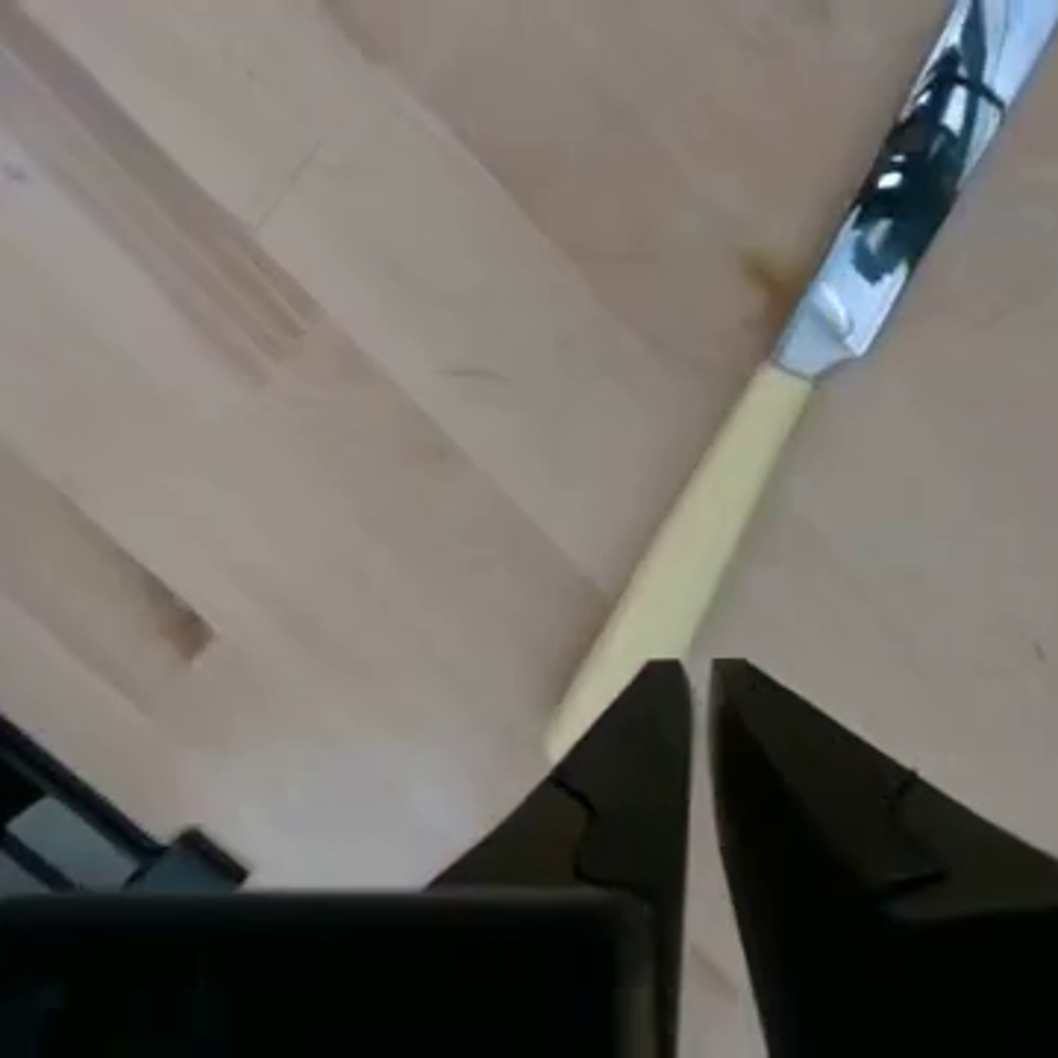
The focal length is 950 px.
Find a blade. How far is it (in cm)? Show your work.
Location: (953, 136)
Edge pixels: (876, 159), (954, 200)
Apparent span = sqrt((954 - 876)^2 + (200 - 159)^2) = 88 px
Actual span ≈ 1.5 cm
Distance from the camera = focal length * actual span / apparent span = 950 * 1.5 / 88 = 16.2 cm
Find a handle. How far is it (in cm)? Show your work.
Location: (677, 574)
Edge pixels: (648, 553), (717, 592)
Apparent span = sqrt((717 - 648)^2 + (592 - 553)^2) = 79 px
Actual span ≈ 1.7 cm
Distance from the camera = focal length * actual span / apparent span = 950 * 1.7 / 79 = 20.4 cm
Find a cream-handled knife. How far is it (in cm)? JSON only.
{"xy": [985, 77], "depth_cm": 15.0}
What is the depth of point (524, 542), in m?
0.214
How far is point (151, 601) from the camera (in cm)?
25.1
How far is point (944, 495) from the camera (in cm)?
18.6
